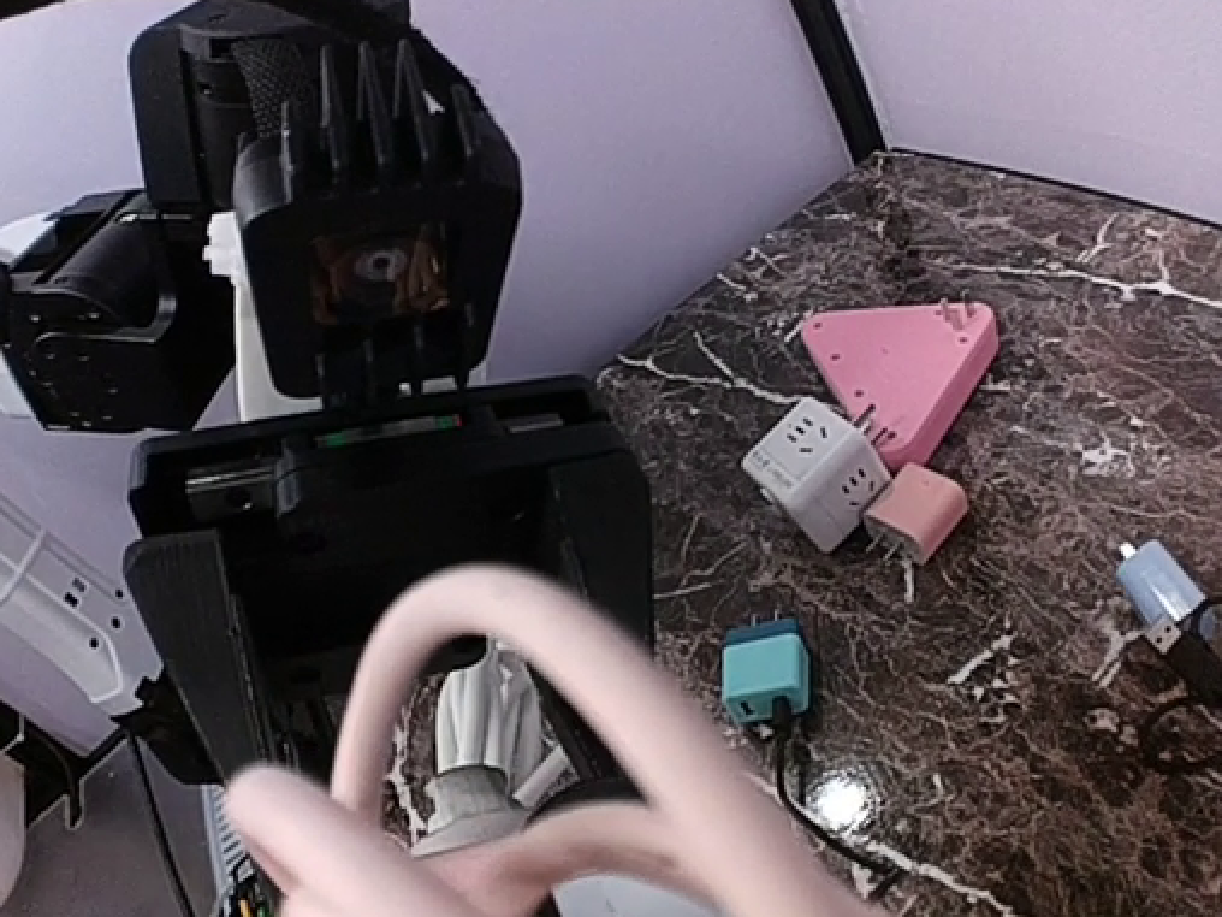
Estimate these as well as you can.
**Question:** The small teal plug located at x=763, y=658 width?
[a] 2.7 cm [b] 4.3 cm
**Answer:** [b] 4.3 cm

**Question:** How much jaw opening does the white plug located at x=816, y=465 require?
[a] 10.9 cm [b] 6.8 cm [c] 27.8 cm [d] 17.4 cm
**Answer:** [b] 6.8 cm

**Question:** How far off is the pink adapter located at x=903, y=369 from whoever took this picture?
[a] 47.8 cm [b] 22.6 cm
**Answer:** [a] 47.8 cm

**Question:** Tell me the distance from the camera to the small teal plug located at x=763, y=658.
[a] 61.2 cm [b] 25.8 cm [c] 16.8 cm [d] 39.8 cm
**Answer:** [d] 39.8 cm

